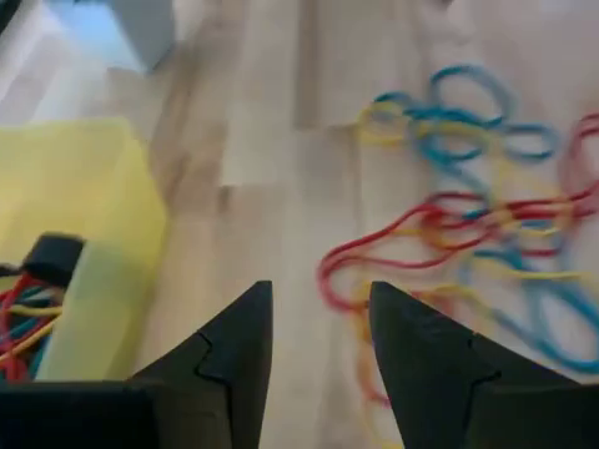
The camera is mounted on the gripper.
**Question:** Who's farther from the camera here, point column 416, row 409 or point column 328, row 288?
A. point column 328, row 288
B. point column 416, row 409
**Answer:** A.

**Question:** Checking: how far is point column 509, row 51 from my camera right now?
A. 441mm
B. 280mm
**Answer:** B.

**Question:** Kindly provide the distance between point column 509, row 51 and point column 416, row 409.
A. 281mm
B. 142mm
**Answer:** A.

**Question:** What is the direct line distance between point column 328, row 288 and point column 439, row 410?
A. 67mm
B. 140mm
C. 32mm
D. 15mm
**Answer:** B.

**Question:** How much larger is the depth of point column 473, row 299 than that of point column 210, row 339?
A. 49mm
B. 31mm
C. 78mm
D. 124mm
**Answer:** D.

**Question:** Is the distance from the camera to point column 298, row 413 smaller than the distance from the camera to point column 439, row 410?
A. Yes
B. No
**Answer:** B.

